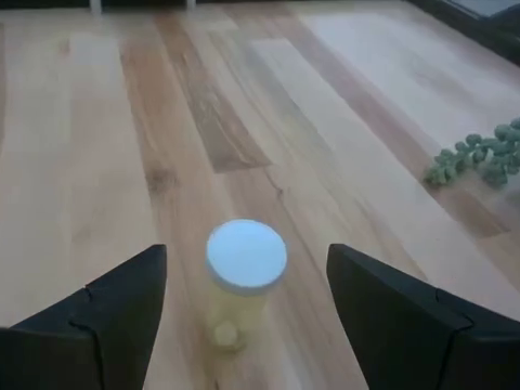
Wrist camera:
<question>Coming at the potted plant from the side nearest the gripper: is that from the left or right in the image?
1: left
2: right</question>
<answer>1: left</answer>
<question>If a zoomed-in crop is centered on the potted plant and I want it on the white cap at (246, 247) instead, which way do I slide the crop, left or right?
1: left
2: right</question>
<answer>1: left</answer>
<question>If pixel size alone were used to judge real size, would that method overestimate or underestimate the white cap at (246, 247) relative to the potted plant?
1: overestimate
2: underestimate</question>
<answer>1: overestimate</answer>
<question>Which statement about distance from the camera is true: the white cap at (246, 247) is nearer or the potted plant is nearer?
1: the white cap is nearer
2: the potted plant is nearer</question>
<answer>1: the white cap is nearer</answer>
